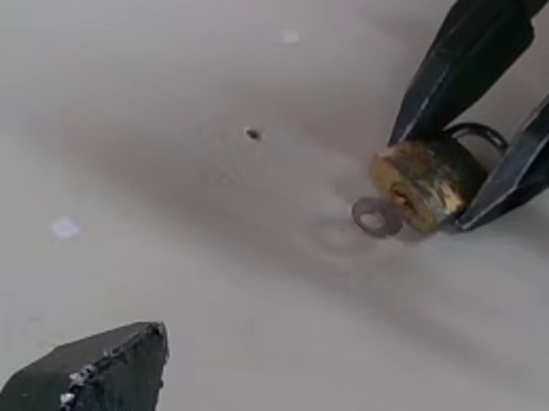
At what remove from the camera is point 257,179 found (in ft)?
0.687

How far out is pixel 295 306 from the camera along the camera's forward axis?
0.185 m

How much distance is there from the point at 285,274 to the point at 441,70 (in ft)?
0.219

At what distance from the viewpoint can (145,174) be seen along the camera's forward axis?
0.679ft

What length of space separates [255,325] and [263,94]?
74 mm

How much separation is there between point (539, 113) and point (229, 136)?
77mm

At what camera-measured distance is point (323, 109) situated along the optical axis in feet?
0.747

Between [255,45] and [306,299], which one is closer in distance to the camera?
[306,299]

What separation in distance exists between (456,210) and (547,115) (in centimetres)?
3.0

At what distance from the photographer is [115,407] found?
0.083m

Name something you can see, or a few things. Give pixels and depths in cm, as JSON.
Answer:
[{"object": "padlock", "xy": [422, 179], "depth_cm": 19.9}]

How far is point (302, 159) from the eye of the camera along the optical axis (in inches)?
8.46

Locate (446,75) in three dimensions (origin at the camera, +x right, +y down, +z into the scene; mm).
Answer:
(43, -32, 211)

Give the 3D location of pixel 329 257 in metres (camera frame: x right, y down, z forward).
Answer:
(0.013, 0.012, 0.196)

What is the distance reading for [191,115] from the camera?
0.222 m

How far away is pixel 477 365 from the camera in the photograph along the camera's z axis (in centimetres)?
17.9
